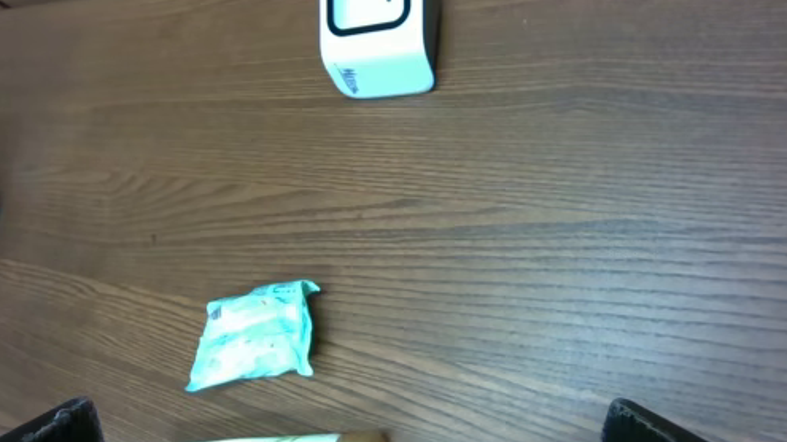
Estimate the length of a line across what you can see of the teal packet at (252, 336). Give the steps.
Physical size ≈ 6.7 cm
Edge pixels: (246, 295), (258, 377)
Size in the image = sqrt((258 - 246)^2 + (377 - 295)^2) = 83 px
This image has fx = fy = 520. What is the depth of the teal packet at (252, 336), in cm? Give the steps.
Distance from the camera = focal length * physical size / size in the image = 520 * 6.7 / 83 = 42.0 cm
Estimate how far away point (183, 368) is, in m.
0.474
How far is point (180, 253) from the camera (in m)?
0.515
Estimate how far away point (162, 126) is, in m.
0.577
